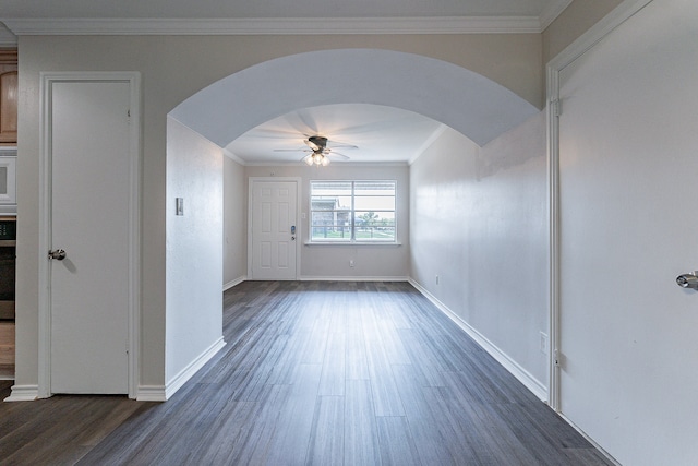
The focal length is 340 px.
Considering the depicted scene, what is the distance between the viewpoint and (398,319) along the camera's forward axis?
13.2 feet

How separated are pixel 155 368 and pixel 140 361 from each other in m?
0.11

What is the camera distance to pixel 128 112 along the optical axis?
2.19 m

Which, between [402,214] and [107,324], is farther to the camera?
[402,214]

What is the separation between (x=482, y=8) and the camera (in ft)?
6.76

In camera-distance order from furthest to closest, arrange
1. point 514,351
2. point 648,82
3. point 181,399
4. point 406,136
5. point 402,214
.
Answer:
1. point 402,214
2. point 406,136
3. point 514,351
4. point 181,399
5. point 648,82

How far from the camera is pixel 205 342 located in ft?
9.06

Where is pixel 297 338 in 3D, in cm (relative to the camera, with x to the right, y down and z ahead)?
(-50, 102, 327)

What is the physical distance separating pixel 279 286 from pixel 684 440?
221 inches

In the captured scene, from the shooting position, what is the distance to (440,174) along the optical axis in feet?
15.1

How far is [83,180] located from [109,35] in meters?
0.96

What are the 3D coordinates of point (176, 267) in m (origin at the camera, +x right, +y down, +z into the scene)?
(-1.18, 0.24, 2.31)

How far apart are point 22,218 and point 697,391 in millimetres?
3527

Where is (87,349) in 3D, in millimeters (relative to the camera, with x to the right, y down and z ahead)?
(-1671, 747, 2170)

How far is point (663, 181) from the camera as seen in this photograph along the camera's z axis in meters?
1.32

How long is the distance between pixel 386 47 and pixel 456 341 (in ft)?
8.50

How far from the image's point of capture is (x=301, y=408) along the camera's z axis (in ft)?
6.62

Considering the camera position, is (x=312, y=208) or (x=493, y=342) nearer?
(x=493, y=342)

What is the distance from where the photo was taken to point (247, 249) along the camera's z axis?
695cm

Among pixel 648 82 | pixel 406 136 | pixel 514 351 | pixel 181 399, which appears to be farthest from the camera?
pixel 406 136

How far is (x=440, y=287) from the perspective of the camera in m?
4.59

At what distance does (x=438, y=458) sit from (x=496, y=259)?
5.60 ft

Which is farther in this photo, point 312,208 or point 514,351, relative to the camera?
point 312,208
